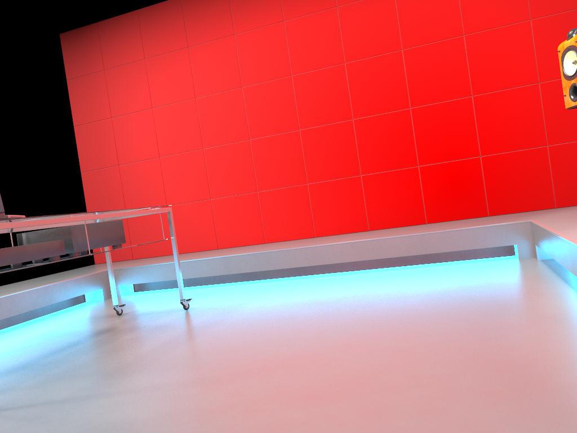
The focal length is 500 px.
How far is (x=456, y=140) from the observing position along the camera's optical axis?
4.16m

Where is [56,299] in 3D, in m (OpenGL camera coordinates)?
(-1.77, -0.63, -3.81)

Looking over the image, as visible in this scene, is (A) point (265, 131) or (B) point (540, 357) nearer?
(B) point (540, 357)

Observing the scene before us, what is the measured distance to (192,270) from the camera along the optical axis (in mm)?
4124

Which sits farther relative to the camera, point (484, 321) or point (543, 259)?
point (543, 259)

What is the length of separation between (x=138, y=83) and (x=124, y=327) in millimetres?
2978

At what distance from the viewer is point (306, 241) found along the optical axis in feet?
14.3

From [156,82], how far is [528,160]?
3523 millimetres

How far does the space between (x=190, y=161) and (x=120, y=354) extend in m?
2.88

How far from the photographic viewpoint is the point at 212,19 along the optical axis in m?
4.78

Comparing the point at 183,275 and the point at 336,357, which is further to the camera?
the point at 183,275

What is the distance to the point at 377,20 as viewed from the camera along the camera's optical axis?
14.1 feet

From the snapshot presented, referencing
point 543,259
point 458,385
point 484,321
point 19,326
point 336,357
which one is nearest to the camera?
point 458,385

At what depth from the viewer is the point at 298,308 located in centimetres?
281

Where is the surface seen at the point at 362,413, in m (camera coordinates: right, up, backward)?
(0.20, -0.53, -1.33)

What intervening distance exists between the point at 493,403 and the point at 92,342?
7.00ft

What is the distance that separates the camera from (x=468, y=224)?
366cm

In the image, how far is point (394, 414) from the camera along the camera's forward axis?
1.30 m

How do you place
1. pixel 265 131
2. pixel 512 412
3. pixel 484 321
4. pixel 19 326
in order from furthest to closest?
pixel 265 131
pixel 19 326
pixel 484 321
pixel 512 412

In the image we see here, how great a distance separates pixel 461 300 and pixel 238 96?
10.1ft

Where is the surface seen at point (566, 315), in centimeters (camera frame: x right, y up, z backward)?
(108, -38, -194)

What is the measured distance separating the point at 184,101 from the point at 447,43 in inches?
98.1

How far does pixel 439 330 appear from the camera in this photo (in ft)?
6.54
